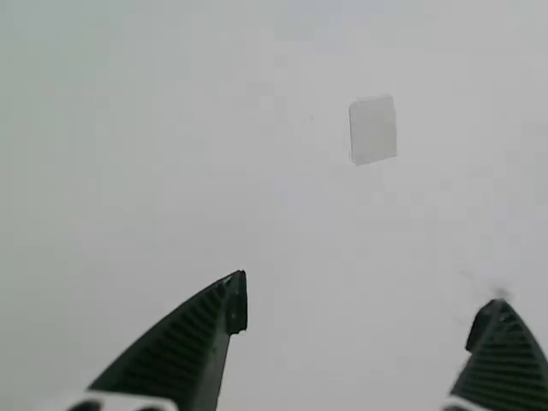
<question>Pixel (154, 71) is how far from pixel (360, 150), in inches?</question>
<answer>roughly 6.7 inches</answer>
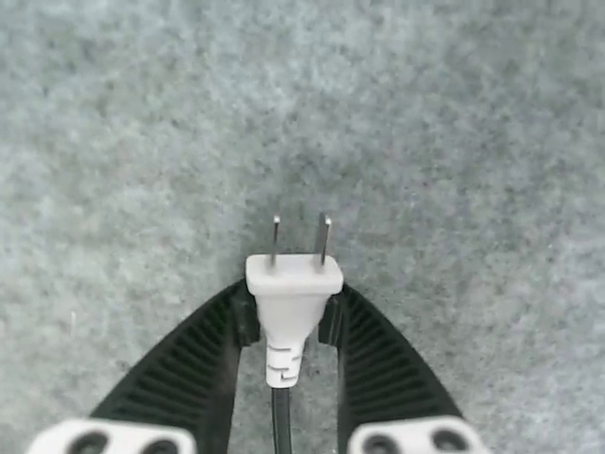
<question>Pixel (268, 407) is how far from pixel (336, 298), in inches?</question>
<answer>roughly 2.4 inches</answer>
